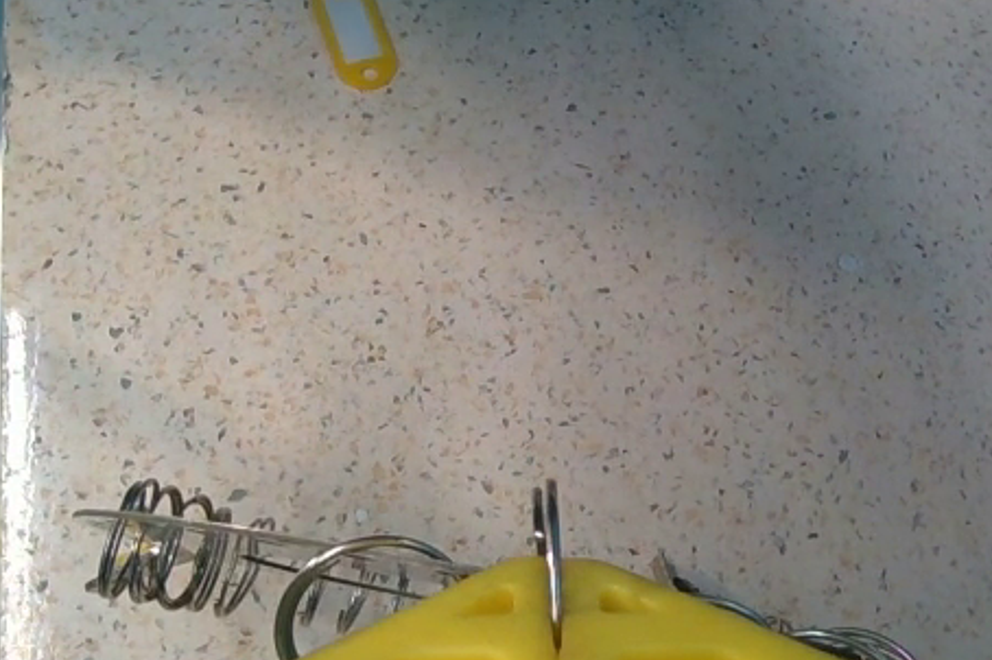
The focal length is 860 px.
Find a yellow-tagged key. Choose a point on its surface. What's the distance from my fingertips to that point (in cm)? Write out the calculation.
Where the fingertips would meet: pixel (560, 604), depth ≈ 9.3 cm
Yellow-tagged key: pixel (348, 14), depth ≈ 31.5 cm
Forward = object depth - fingertip depth = 31.5 - 9.3 = 22.2 cm
Right of the fingertips ≈ -7.5 cm
Down from the fingertips ≈ -13.5 cm
Distance = sqrt(forward^2 + right^2 + down^2) = sqrt(22.2^2 + (-7.5)^2 + (-13.5)^2) = 27.0 cm
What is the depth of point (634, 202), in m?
0.307
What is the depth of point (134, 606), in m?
0.230
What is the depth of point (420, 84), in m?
0.310
